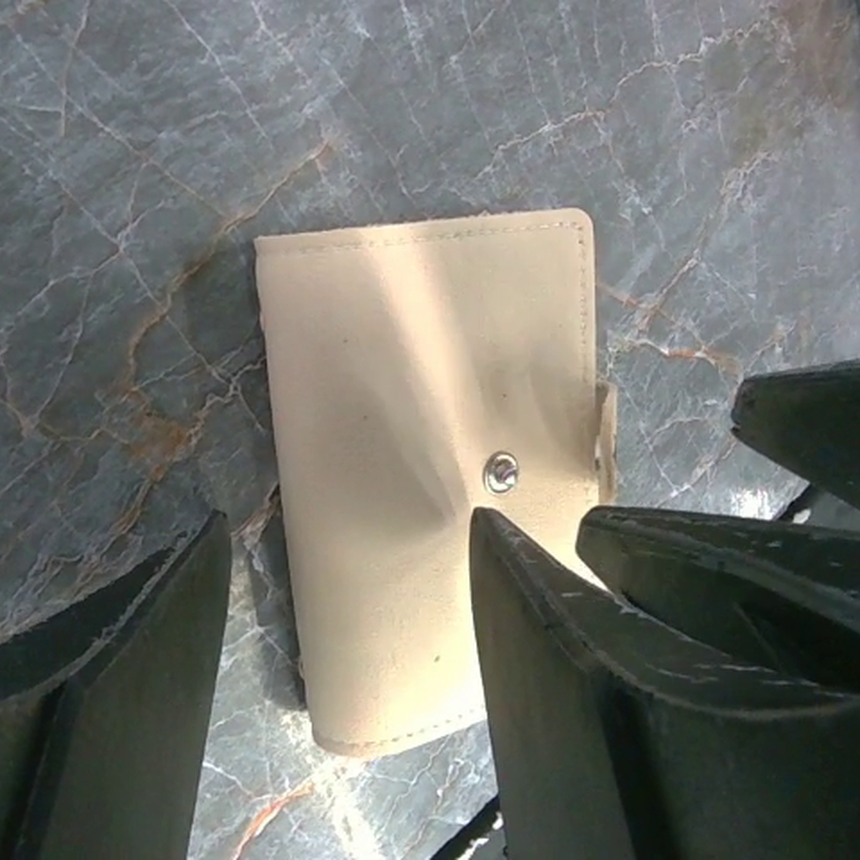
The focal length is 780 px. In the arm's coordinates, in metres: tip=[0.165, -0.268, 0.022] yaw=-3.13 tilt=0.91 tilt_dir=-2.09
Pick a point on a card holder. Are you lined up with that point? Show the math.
Card holder: at (445, 411)
Going straight down, the gripper lands at: (344, 529)
Error right in the image ≈ 0.018 m
Error up in the image ≈ 0.022 m
Image right, in the arm's axes = (cos(yaw), sin(yaw)) = (cos(-3.13), sin(-3.13)) = (-1.000, -0.012)
Image up, in the arm's axes = (-sin(yaw), cos(yaw)) = (0.012, -1.000)
Move = error right · image right + error up · image up = 0.018 · (-1.000, -0.012) + 0.022 · (0.012, -1.000) = (-0.018, -0.022) m
Target = tip + move = (0.165, -0.268) + (-0.018, -0.022) = (0.147, -0.290) m
Length of the move = √((-0.018)² + (-0.022)²) = 0.028 m
Lined up (within 0.02 m)? 0.028 ≥ 0.02, so no
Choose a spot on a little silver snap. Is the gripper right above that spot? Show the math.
Little silver snap: at (502, 466)
Going straight down, the gripper lands at: (344, 529)
Error right in the image ≈ 0.033 m
Error up in the image ≈ 0.010 m
Image right, in the arm's axes = (cos(yaw), sin(yaw)) = (cos(-3.13), sin(-3.13)) = (-1.000, -0.012)
Image up, in the arm's axes = (-sin(yaw), cos(yaw)) = (0.012, -1.000)
Move = error right · image right + error up · image up = 0.033 · (-1.000, -0.012) + 0.010 · (0.012, -1.000) = (-0.033, -0.010) m
Target = tip + move = (0.165, -0.268) + (-0.033, -0.010) = (0.132, -0.278) m
Length of the move = √((-0.033)² + (-0.010)²) = 0.034 m
Lined up (within 0.02 m)? 0.034 ≥ 0.02, so no
